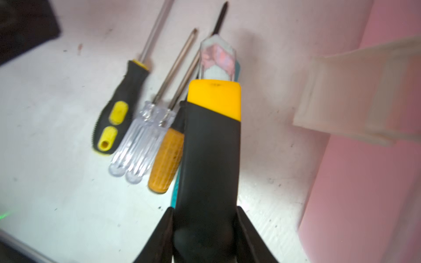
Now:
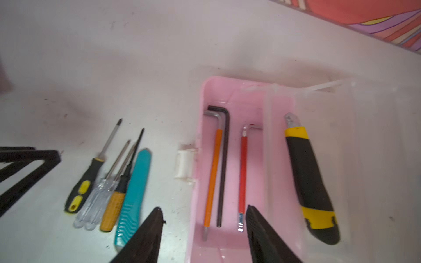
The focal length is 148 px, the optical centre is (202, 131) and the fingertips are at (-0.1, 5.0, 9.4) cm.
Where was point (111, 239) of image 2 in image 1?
[166, 202]
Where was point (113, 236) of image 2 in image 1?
[168, 199]
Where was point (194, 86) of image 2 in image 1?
out of view
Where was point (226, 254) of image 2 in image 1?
out of view
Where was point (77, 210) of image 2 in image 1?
[112, 150]
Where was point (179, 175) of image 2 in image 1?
[297, 120]
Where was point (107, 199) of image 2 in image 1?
[158, 141]
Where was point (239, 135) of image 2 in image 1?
out of view
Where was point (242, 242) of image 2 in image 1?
out of view
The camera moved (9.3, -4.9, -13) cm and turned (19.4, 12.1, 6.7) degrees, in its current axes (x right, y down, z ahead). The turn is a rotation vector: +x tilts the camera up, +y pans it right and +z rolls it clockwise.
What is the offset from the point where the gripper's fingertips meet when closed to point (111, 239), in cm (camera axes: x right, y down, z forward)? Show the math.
In image 1: (166, 202)
Lens distortion: small
Corrected for the turn = (166, 202) rotated by (-19.4, -12.1, -6.7) degrees = (129, 299)
Shift in y = 299 − 239 = 60 px
Pixels from centre = 299 − 131 = 168 px
Depth = (focal length × move down − pixels from centre × move ahead) ÷ shift = (148 × (-4.9) − 168 × (-13)) ÷ 60 = (-725.2 − (-2184)) ÷ 60 = 1458.8 ÷ 60 = 24.3 cm
Right of the camera ≈ -14.9 cm
Down from the camera ≈ 16.8 cm
From the fingertips = (right, down, depth) − fingertips = (-14.9, 16.8, 24.3) − (-0.1, 5.0, 9.4) = (-14.8, 11.8, 14.9) cm
Would the fingertips close on that exact spot? no
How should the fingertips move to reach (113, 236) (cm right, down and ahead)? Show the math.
In image 1: (168, 199)
Lens distortion: small
Corrected for the turn = (168, 199) rotated by (-19.4, -12.1, -6.7) degrees = (132, 292)
Shift in y = 292 − 236 = 56 px
Pixels from centre = 292 − 131 = 161 px
Depth = (focal length × move down − pixels from centre × move ahead) ÷ shift = (148 × (-4.9) − 161 × (-13)) ÷ 56 = (-725.2 − (-2093)) ÷ 56 = 1367.8 ÷ 56 = 24.4 cm
Right of the camera ≈ -14.7 cm
Down from the camera ≈ 16.4 cm
From the fingertips = (right, down, depth) − fingertips = (-14.7, 16.4, 24.4) − (-0.1, 5.0, 9.4) = (-14.6, 11.4, 15.0) cm
Would the fingertips close on that exact spot? no
